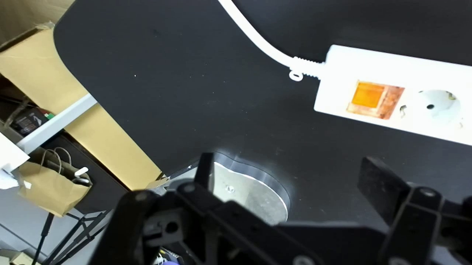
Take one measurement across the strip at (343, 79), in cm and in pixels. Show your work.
True size ≈ 6.1 cm
Opposite edges: (334, 115), (352, 47)
Size in the image = sqrt((352 - 334)^2 + (115 - 47)^2) = 70 px
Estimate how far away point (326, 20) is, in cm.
23.3
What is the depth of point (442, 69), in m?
0.211
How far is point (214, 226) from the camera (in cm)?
9.1
